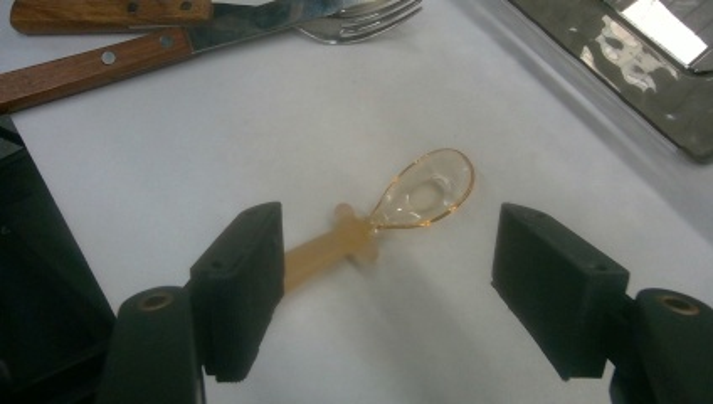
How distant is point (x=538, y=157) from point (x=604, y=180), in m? 0.031 m
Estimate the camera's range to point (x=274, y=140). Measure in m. 0.170 m
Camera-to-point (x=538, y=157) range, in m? 0.170 m
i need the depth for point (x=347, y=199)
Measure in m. 0.162 m
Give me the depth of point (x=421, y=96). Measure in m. 0.179 m
